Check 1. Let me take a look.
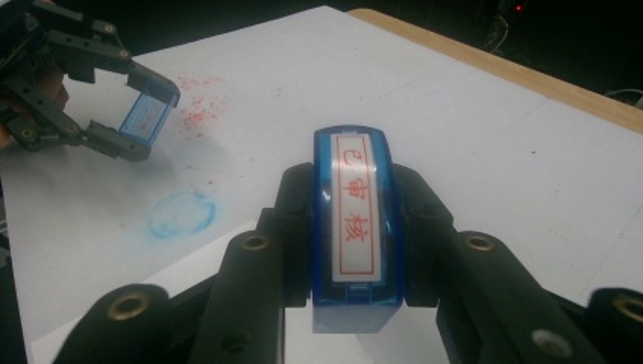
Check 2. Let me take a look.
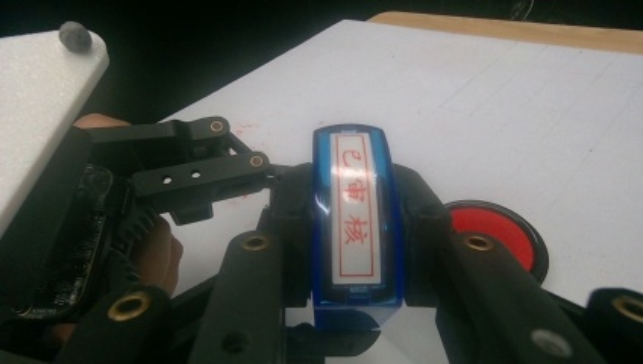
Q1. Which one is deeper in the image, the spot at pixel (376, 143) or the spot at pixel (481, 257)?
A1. the spot at pixel (376, 143)

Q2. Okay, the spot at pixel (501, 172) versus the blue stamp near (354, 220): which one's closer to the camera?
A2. the blue stamp near (354, 220)

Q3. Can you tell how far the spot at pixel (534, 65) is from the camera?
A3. about 32.1 centimeters

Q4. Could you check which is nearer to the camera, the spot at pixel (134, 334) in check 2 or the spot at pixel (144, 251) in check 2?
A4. the spot at pixel (134, 334) in check 2

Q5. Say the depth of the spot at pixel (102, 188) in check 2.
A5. about 10.7 centimeters

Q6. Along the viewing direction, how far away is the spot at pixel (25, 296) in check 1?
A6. about 20.2 centimeters

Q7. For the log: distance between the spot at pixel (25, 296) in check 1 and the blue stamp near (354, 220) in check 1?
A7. about 23.2 centimeters

